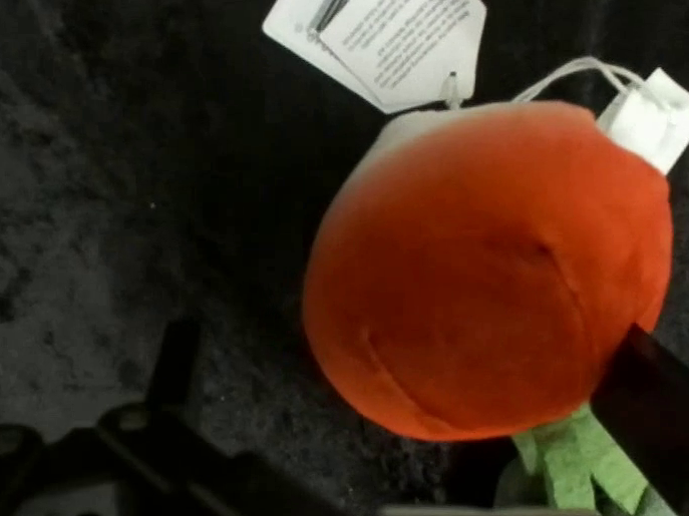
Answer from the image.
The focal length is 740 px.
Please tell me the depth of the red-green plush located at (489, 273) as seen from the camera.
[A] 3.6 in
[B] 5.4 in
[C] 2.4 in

[B] 5.4 in

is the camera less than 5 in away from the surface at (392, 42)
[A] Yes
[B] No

[B] No

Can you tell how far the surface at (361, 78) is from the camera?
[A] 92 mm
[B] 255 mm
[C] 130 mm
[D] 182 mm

[D] 182 mm

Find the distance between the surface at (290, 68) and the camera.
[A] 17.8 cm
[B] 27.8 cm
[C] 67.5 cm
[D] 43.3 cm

[A] 17.8 cm

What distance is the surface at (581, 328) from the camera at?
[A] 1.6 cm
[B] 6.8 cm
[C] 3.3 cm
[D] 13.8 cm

[D] 13.8 cm

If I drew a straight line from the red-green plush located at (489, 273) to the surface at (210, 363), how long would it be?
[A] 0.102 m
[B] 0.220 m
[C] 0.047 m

[A] 0.102 m

